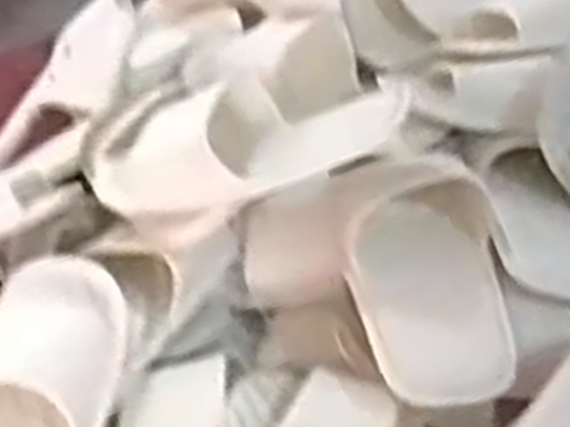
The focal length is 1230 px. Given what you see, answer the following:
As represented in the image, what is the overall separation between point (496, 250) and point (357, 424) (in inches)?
5.52

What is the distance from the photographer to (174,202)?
31.62 inches

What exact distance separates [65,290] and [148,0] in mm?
405

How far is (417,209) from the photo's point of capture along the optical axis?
783 millimetres

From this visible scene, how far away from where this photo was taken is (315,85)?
909 millimetres

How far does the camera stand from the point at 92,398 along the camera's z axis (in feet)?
2.459

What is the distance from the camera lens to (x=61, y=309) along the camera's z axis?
780mm

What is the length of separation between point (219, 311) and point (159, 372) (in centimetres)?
8.2

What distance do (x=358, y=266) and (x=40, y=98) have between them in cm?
28.6

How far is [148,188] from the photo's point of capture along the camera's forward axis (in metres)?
0.807

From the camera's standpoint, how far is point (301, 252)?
0.830m

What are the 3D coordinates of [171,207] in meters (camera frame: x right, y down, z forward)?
(-0.071, -0.003, 0.805)

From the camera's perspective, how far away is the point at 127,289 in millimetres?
834

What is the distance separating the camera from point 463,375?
694 millimetres

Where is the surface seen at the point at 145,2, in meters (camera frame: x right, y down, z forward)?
(-0.121, -0.185, 1.126)

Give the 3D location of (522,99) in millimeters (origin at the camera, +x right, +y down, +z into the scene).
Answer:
(154, -74, 793)
